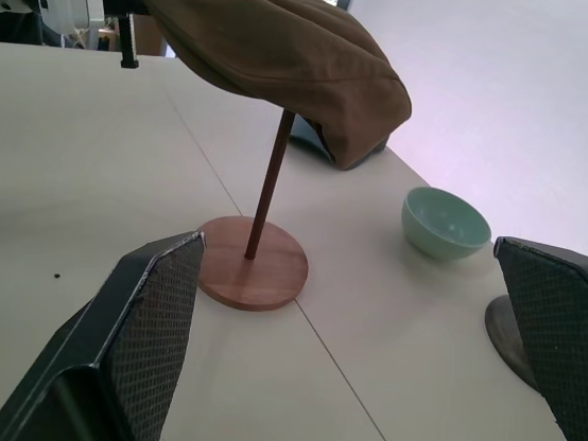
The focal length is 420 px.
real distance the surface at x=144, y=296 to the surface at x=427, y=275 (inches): 22
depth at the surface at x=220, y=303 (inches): 17
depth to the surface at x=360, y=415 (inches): 15
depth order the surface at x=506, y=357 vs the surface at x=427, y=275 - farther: surface at x=427, y=275
